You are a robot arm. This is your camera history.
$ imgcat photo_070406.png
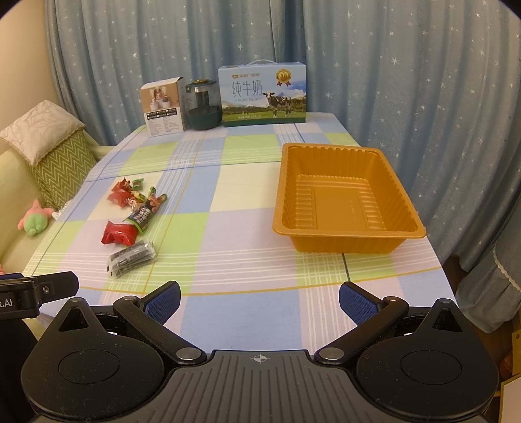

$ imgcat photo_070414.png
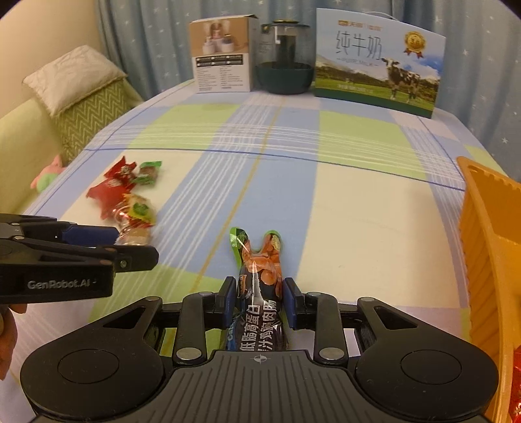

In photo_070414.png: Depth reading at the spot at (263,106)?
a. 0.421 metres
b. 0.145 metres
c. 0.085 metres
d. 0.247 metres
a
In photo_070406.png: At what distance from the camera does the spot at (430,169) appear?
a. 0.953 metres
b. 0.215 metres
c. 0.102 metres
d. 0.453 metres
a
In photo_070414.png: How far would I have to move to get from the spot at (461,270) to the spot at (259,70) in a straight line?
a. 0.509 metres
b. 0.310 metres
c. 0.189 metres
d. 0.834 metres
a
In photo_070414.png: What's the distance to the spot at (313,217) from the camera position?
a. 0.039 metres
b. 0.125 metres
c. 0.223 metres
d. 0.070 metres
c
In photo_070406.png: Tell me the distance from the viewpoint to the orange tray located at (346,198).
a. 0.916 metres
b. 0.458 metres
b
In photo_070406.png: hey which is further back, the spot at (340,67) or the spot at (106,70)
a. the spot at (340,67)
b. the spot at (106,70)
b
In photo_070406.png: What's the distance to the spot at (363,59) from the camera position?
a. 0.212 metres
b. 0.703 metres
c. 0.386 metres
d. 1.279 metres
b
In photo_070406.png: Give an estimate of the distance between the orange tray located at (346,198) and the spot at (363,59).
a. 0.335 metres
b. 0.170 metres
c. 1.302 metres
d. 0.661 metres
d
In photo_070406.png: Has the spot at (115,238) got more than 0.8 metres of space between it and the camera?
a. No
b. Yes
a
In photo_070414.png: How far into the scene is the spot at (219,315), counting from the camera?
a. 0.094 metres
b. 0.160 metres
a
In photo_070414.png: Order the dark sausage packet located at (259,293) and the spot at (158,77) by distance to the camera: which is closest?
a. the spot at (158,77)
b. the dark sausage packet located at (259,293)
b
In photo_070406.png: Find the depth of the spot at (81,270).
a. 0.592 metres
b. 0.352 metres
b
